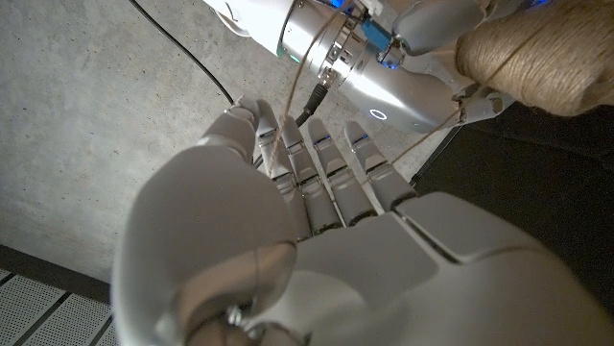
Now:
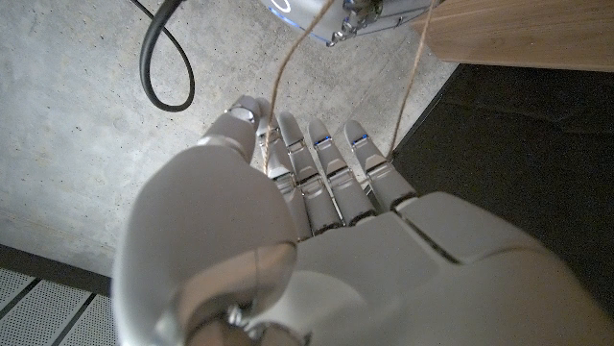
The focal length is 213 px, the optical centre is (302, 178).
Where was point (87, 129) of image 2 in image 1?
[124, 152]
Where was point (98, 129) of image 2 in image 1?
[133, 152]
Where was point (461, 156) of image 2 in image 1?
[491, 185]
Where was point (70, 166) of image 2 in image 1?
[106, 186]
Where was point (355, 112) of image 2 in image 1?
[376, 135]
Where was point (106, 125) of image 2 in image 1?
[141, 149]
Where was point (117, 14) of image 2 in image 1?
[158, 51]
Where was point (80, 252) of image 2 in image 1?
[107, 267]
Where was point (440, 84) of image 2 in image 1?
hidden
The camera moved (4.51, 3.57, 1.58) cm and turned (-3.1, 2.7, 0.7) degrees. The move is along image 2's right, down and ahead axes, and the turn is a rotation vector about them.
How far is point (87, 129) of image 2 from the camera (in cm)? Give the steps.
Same point in image 1: (124, 152)
Lens distortion: small
Corrected for the turn = (124, 152) rotated by (3.1, -2.7, -0.7) degrees = (104, 141)
Disparity in x = 104 - 87 = 17 px
Pixels from centre = 104 - 302 = -198 px
Depth = (focal length * move right - pixels from centre * move ahead) / disparity = (213 * 4.51 - (-198) * 1.58) / 17 = (960.63 - (-312.84)) / 17 = 1273.47 / 17 = 74.9 cm
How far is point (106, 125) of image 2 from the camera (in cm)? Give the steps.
Same point in image 1: (141, 149)
Lens distortion: small
Corrected for the turn = (141, 149) rotated by (3.1, -2.7, -0.7) degrees = (123, 138)
Disparity in x = 123 - 106 = 17 px
Pixels from centre = 123 - 302 = -179 px
Depth = (focal length * move right - pixels from centre * move ahead) / disparity = (213 * 4.51 - (-179) * 1.58) / 17 = (960.63 - (-282.82)) / 17 = 1243.45 / 17 = 73.1 cm
